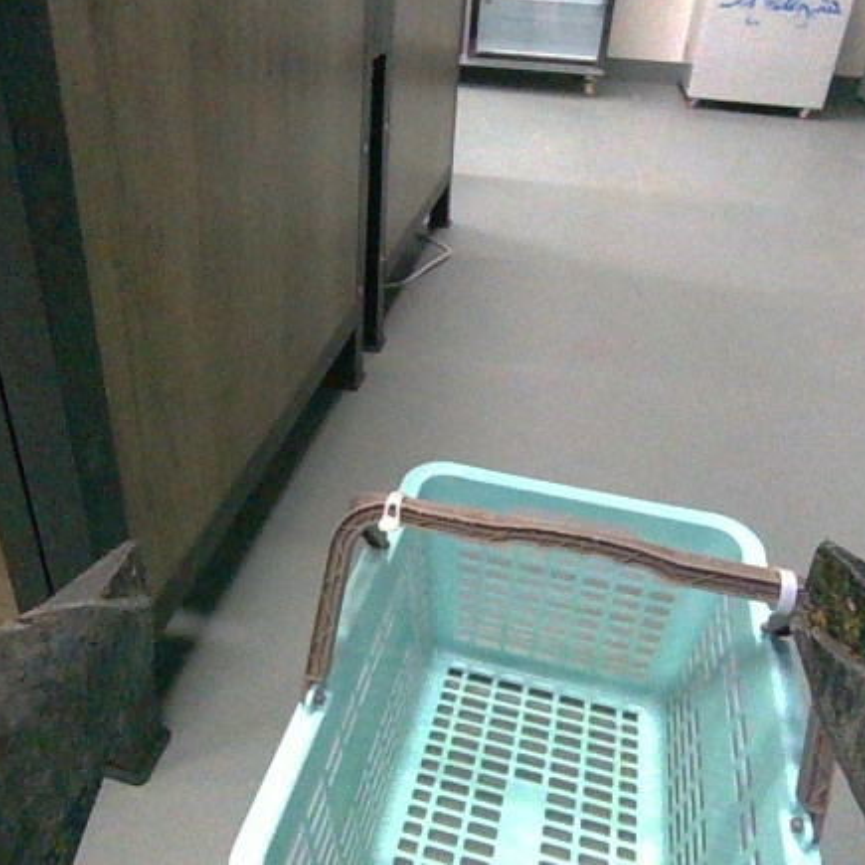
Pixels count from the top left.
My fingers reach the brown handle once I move 16.1 cm right, 21.6 cm down and 23.0 cm forward.
